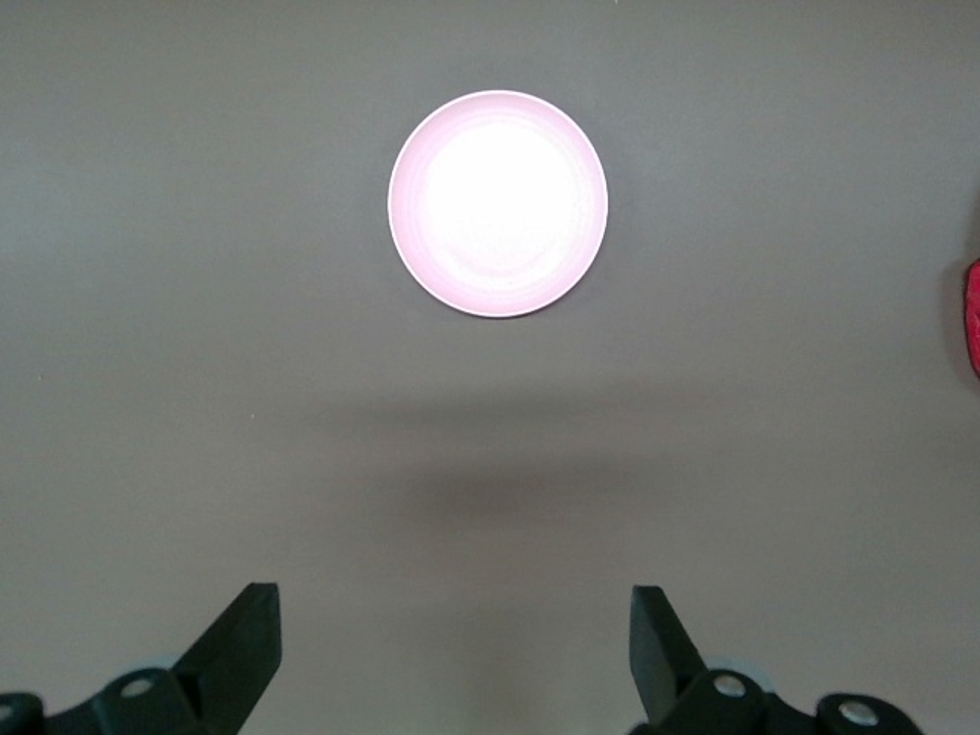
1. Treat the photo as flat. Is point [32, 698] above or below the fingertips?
below
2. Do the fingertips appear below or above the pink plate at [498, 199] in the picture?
below
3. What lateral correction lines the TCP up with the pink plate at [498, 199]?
right: 13 mm
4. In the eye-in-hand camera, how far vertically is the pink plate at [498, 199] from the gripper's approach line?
up: 189 mm
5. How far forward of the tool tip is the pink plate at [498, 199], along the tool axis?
about 403 mm
